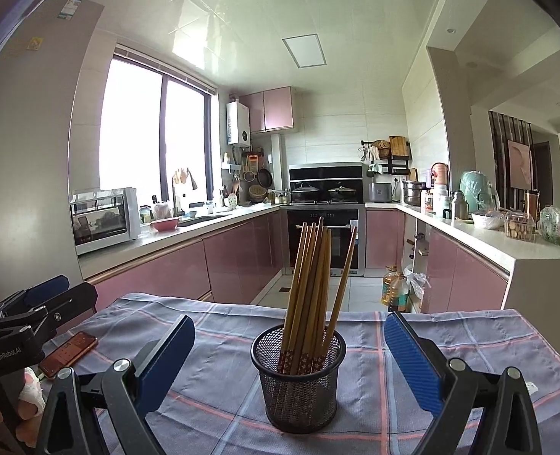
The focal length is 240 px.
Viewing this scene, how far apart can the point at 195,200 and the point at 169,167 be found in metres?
0.502

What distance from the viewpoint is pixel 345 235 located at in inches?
94.32

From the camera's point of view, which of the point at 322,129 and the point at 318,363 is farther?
the point at 322,129

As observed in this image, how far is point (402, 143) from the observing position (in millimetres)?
2497

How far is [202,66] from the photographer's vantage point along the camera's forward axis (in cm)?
185.5

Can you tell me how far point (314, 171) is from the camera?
2.819 meters

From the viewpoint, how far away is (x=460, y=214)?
1.031 meters

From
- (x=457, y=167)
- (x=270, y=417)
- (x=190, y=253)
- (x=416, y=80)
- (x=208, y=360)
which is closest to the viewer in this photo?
(x=270, y=417)

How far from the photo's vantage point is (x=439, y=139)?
151.4 centimetres

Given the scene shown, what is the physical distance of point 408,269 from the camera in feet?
5.918

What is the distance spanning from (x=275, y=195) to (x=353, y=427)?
9.264 feet

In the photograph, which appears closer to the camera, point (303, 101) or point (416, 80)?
point (416, 80)

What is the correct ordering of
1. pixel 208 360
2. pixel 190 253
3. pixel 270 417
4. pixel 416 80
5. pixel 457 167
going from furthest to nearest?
pixel 416 80 → pixel 457 167 → pixel 190 253 → pixel 208 360 → pixel 270 417

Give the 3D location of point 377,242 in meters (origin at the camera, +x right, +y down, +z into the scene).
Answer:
(1.013, 0.147, 2.297)

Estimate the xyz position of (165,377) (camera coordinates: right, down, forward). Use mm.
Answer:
(-47, 58, 71)

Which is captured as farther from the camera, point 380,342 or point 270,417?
point 380,342

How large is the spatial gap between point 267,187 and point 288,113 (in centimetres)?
100.3

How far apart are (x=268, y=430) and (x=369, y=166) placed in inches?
114.41

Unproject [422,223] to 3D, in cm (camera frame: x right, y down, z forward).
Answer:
(104.4, -5.6, 150.2)

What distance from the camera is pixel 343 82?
7.952 feet

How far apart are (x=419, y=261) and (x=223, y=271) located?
1406mm

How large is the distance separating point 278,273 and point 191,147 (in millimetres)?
1677

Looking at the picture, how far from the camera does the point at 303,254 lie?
263 mm
